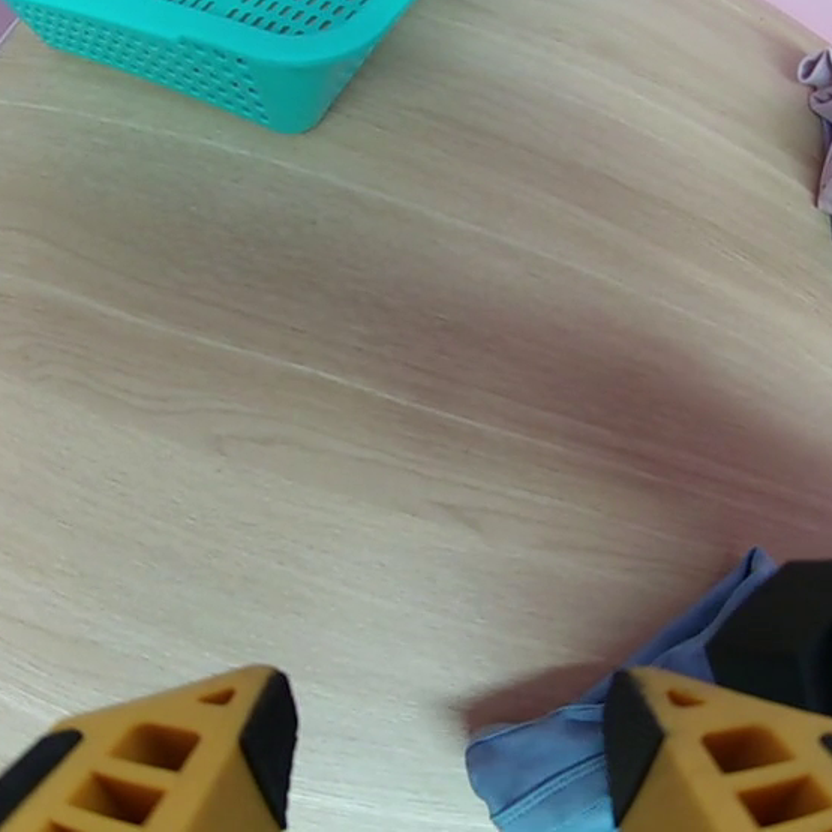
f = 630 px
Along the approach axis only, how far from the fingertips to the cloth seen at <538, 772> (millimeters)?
56 millimeters
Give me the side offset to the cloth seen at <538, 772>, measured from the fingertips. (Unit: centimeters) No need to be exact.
3 centimeters to the right
